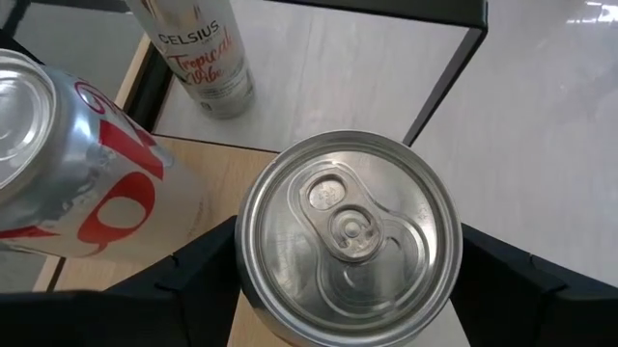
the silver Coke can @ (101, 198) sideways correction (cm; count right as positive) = -8
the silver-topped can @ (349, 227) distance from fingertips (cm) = 3
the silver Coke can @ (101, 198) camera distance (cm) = 11
